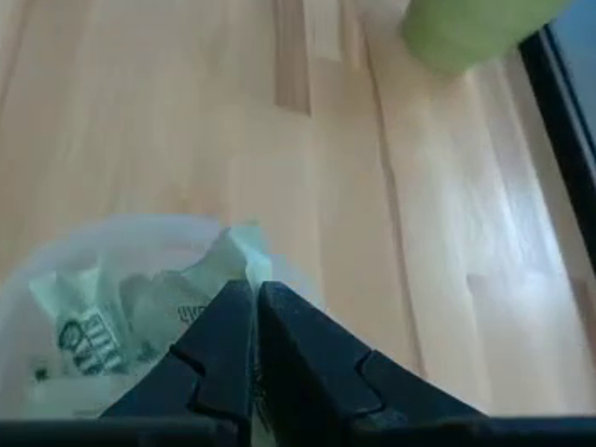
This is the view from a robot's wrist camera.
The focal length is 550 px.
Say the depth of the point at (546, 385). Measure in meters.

0.302 meters

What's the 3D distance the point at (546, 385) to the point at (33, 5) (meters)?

0.333 meters

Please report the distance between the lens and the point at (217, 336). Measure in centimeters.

7.9 centimeters

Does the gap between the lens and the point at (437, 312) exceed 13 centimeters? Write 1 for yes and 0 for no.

1

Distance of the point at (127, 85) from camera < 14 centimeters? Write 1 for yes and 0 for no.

0

